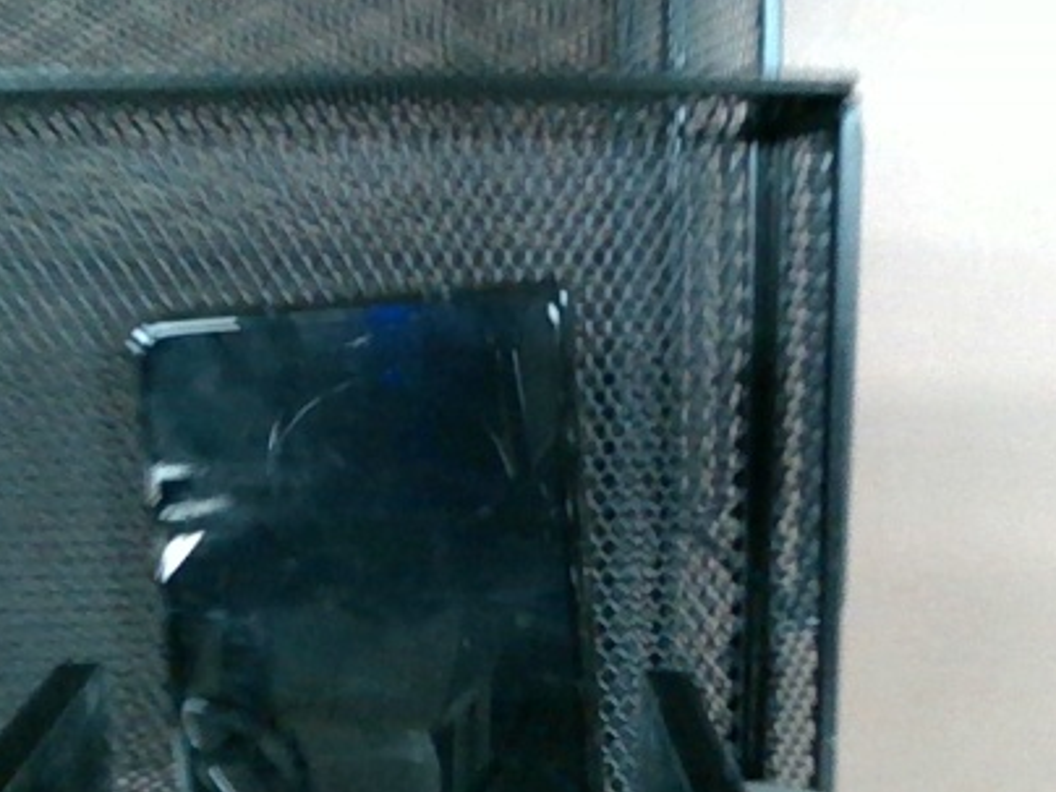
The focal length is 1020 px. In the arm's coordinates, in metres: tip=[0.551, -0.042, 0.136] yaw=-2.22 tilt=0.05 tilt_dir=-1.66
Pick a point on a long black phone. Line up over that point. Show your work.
Long black phone: at (364, 568)
Where the gripper would land: (381, 701)
Error right in the picture ≈ -0.002 m
Error up in the picture ≈ 0.022 m
Picture right, in the arm's axes = (cos(yaw), sin(yaw)) = (cos(-2.22), sin(-2.22)) = (-0.605, -0.797)
Picture up, in the arm's axes = (-sin(yaw), cos(yaw)) = (0.797, -0.605)
Move = error right * picture right + error up * picture up = -0.002 * (-0.605, -0.797) + 0.022 * (0.797, -0.605) = (0.019, -0.012) m
New position = tip + move = (0.551, -0.042) + (0.019, -0.012) = (0.570, -0.054) m
Length of the move = sqrt(0.019^2 + (-0.012)^2) = 0.022 m
Lined up before moving (within 0.02 m)? 0.022 >= 0.02, so no
